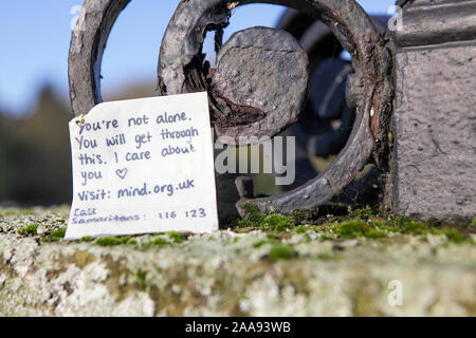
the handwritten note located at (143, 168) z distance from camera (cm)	31
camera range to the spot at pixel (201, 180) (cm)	30
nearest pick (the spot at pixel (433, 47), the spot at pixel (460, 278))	spot at pixel (460, 278)
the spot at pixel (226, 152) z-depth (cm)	33
